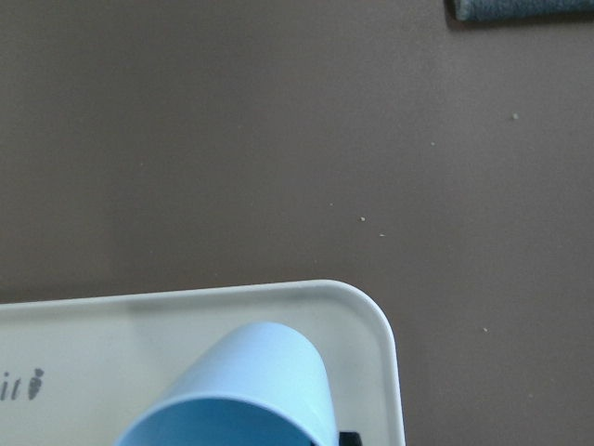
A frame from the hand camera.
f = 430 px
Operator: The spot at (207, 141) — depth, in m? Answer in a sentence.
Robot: From the viewpoint of this photo, the spot at (207, 141) is 0.242 m away.
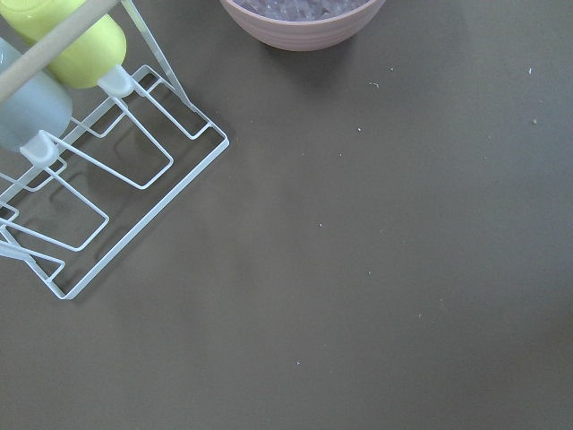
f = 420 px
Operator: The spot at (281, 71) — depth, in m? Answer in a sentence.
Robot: From the viewpoint of this photo, the spot at (281, 71) is 0.458 m away.
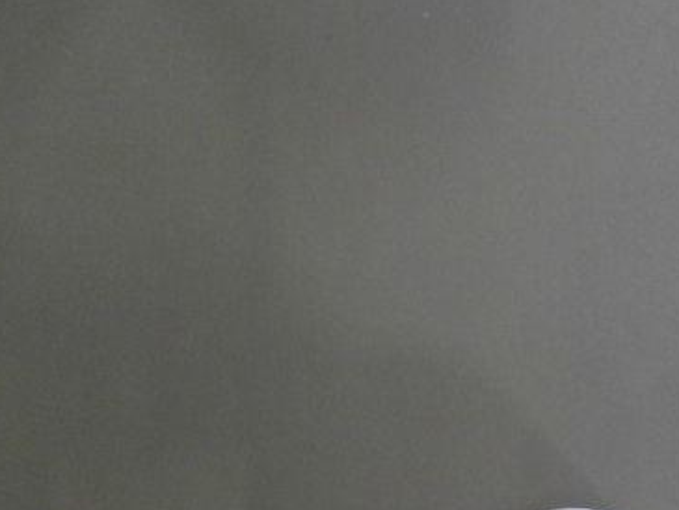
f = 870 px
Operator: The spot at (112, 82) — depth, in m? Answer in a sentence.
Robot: From the viewpoint of this photo, the spot at (112, 82) is 0.235 m away.
